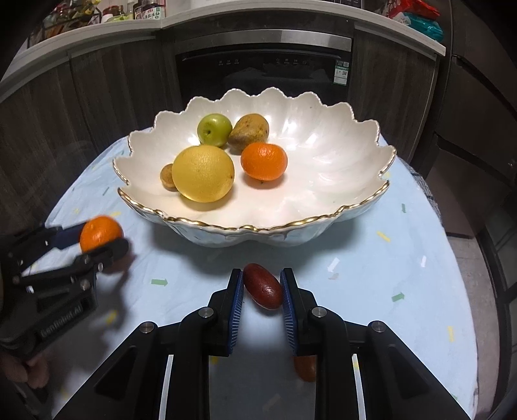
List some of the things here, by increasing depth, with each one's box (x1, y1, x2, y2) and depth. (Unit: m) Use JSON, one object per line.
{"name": "reddish brown fruit", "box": [293, 355, 317, 382], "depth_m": 0.092}
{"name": "reddish brown fruit", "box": [243, 263, 282, 310], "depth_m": 0.106}
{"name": "white scalloped bowl", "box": [113, 88, 396, 247], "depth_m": 0.219}
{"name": "brown pear", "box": [228, 114, 269, 152], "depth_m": 0.232}
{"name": "green apple", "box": [197, 113, 232, 147], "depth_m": 0.234}

